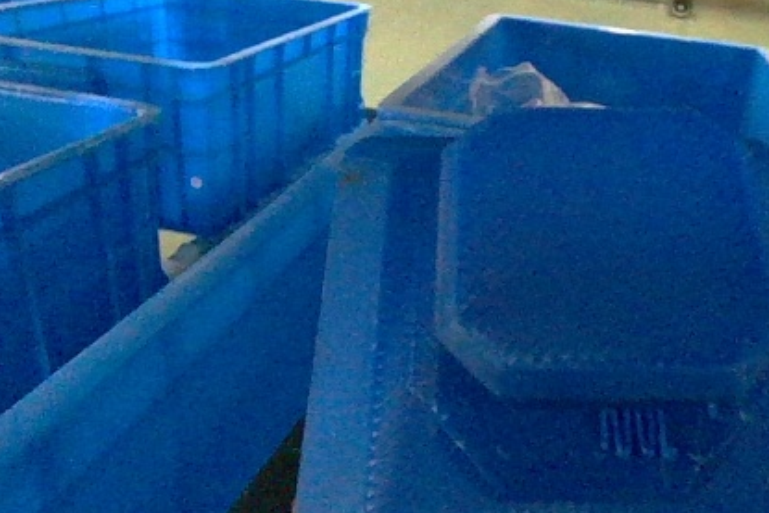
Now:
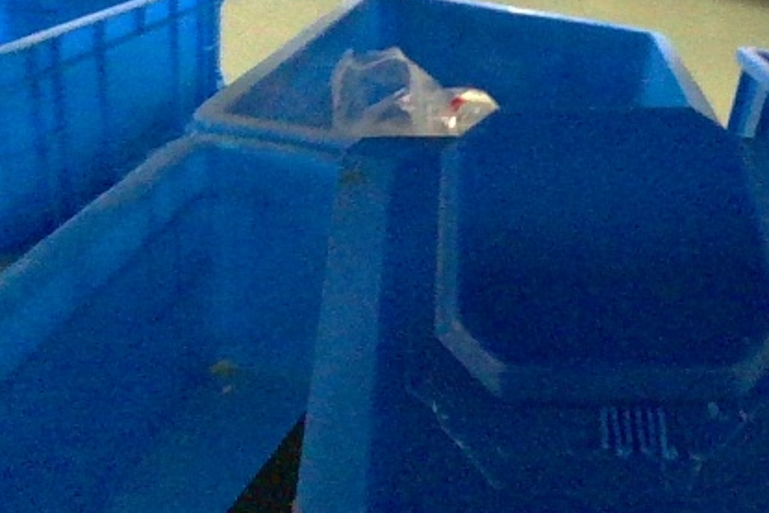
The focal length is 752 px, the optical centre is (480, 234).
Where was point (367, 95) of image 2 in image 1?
[498, 107]
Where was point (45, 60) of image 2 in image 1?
[242, 74]
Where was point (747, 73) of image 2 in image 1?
out of view
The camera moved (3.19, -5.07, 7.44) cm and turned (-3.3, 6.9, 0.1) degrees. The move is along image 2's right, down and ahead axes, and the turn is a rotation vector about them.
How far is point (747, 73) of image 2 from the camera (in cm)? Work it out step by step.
In image 1: out of view, so can't triangulate
Depth ≈ 80.1 cm
